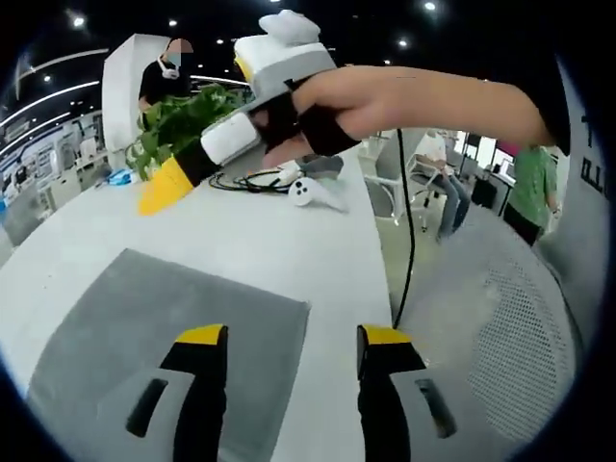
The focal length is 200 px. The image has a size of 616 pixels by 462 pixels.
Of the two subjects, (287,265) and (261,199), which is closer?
(287,265)

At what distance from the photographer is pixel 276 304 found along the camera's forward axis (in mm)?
232

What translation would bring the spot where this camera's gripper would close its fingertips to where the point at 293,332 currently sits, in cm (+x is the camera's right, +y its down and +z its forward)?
(-0.7, 5.5, 7.8)

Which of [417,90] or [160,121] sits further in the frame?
[160,121]

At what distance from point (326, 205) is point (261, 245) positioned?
0.205 meters

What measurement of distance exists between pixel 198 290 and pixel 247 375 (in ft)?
0.425

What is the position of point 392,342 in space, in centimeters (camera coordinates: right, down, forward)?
(4.5, 5.4, 8.5)

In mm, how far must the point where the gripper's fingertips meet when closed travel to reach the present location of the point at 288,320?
103

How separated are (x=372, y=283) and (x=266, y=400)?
207 mm

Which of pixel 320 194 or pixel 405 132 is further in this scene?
pixel 405 132

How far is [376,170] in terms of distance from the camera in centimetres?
128.4

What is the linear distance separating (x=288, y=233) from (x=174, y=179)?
0.264 m

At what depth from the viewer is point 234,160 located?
13.2cm

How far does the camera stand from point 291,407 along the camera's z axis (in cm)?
13.3

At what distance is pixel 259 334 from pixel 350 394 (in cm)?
11.4

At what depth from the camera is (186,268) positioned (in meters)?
0.263

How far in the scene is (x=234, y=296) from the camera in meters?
0.235

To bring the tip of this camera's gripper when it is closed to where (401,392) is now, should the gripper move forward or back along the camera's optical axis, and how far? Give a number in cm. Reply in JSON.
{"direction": "back", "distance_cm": 7.6}

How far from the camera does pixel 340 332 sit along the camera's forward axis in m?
0.207

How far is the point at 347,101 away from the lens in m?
0.117

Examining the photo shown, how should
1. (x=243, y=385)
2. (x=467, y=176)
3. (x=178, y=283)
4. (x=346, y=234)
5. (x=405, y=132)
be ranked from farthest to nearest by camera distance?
(x=467, y=176), (x=405, y=132), (x=346, y=234), (x=178, y=283), (x=243, y=385)

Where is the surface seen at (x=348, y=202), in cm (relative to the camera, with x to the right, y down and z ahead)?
(11.5, -7.9, 48.6)

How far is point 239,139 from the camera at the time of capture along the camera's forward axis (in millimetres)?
103

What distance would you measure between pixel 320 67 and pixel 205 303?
267 mm

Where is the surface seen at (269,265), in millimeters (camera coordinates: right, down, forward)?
(-47, 44, 289)

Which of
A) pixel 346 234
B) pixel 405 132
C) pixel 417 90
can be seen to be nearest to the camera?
pixel 417 90

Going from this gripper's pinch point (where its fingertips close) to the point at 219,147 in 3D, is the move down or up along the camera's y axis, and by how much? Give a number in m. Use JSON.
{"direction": "up", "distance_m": 0.100}
